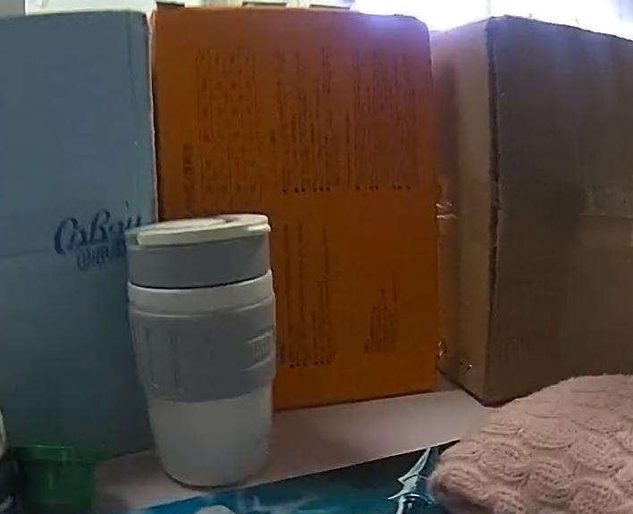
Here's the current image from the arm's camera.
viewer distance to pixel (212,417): 13.6 inches
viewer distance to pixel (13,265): 13.8 inches
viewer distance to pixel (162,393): 13.6 inches
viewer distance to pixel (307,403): 18.6 inches
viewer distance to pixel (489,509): 11.8 inches
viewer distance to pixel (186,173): 17.0 inches
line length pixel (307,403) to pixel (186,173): 7.2 inches
